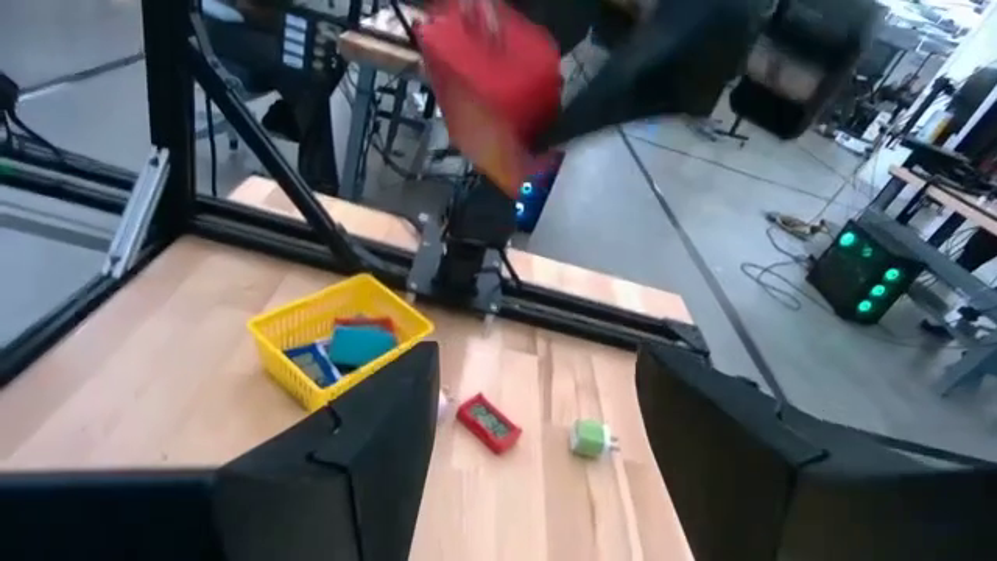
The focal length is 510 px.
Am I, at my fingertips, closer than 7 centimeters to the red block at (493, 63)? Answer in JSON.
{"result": false}
